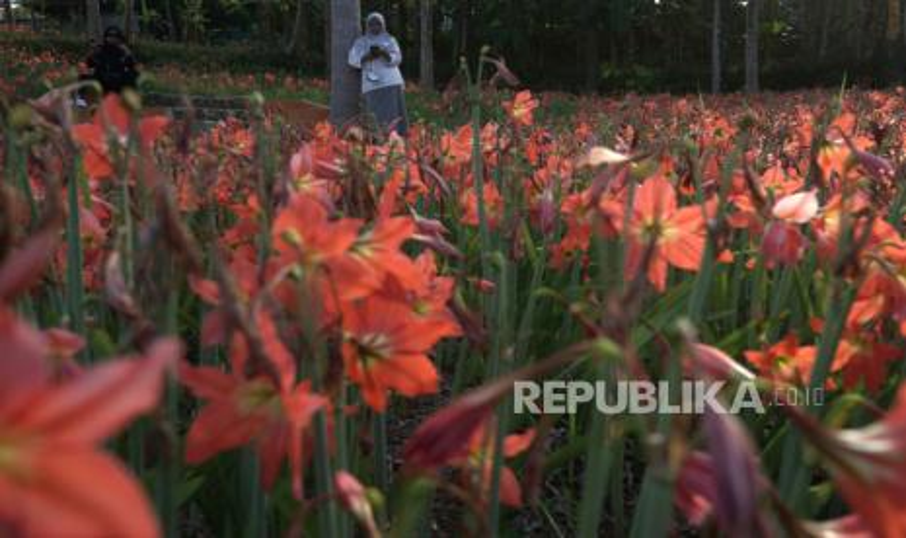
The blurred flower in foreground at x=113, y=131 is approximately 0.4 feet in width.
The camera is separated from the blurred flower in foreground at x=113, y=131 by 7.4 feet.
